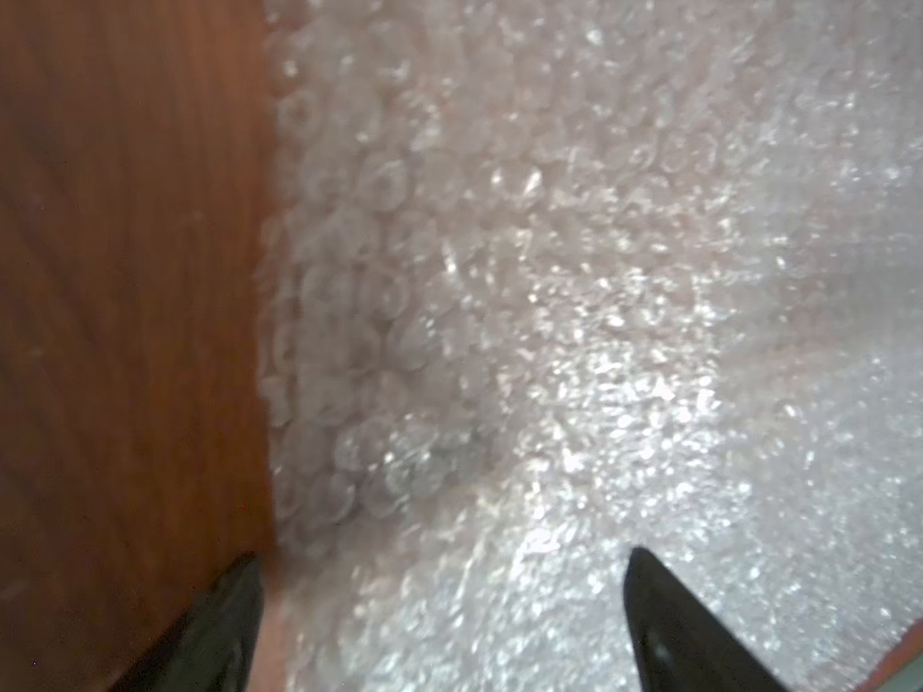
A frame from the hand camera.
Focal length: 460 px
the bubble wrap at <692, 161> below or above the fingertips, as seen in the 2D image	Above
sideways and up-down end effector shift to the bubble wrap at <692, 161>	Right 0.058 meters, up 0.066 meters
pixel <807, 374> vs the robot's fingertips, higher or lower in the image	Higher
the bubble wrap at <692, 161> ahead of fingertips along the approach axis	0.049 meters
